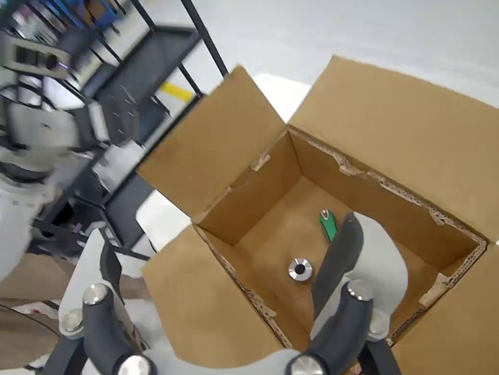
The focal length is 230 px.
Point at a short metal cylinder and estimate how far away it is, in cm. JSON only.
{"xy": [300, 269], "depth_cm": 40.0}
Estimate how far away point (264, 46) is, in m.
1.727
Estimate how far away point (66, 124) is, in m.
0.227
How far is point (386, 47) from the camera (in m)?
1.303
